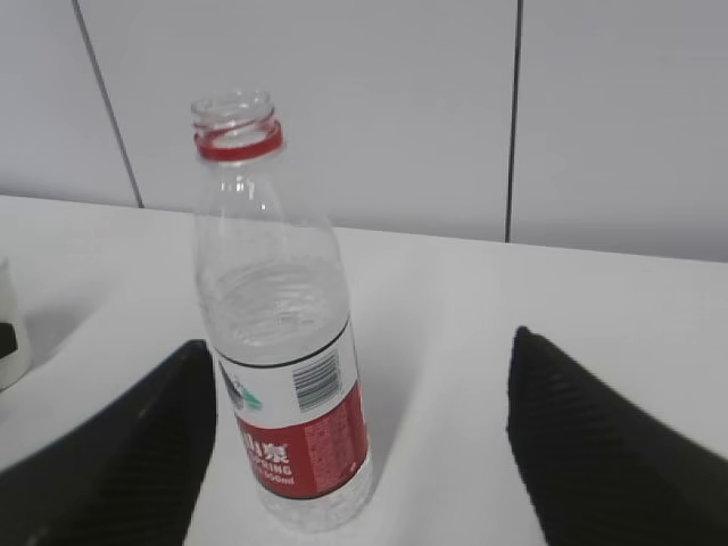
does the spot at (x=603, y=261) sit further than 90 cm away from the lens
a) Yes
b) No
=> b
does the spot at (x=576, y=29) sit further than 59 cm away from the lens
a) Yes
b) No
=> b
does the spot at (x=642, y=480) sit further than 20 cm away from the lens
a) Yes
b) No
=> b
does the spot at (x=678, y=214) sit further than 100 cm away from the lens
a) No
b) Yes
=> a
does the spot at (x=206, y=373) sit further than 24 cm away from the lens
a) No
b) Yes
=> a
